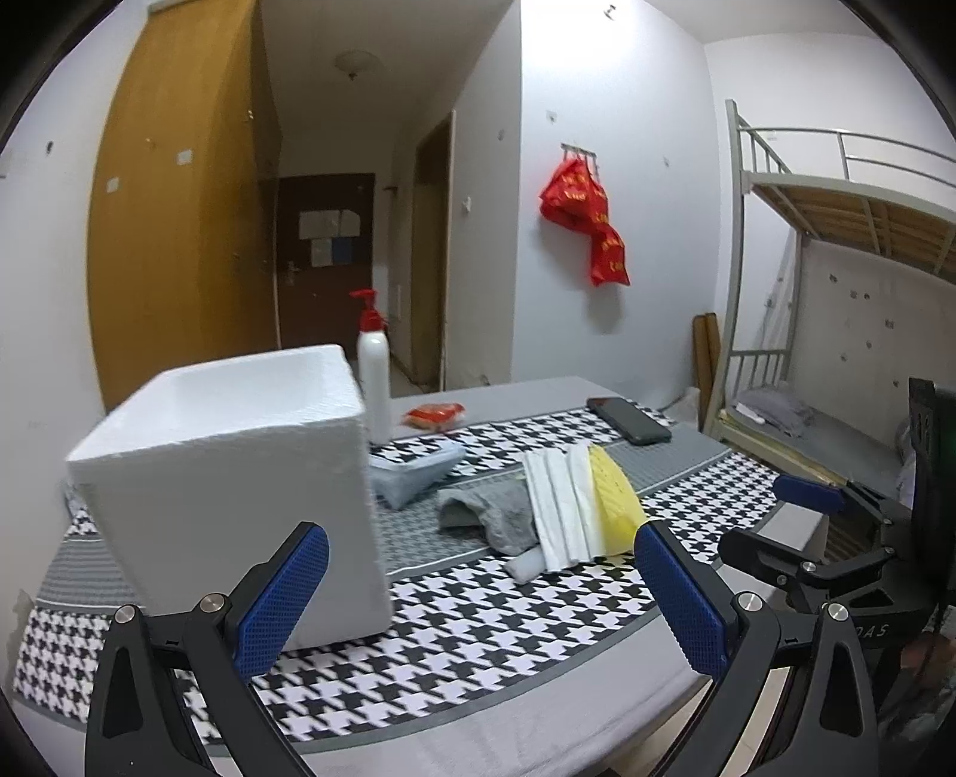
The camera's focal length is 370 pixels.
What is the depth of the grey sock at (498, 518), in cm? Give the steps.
Actual size ≈ 7.1 cm
Edges: (453, 527), (532, 512)
Apparent size = √((532 - 453)² + (527 - 512)²) = 80 px
Depth = focal length × actual size / apparent size = 370 × 7.1 / 80 = 32.8 cm
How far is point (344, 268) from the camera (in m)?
3.469
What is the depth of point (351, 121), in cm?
264.9
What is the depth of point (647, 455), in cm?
46.7
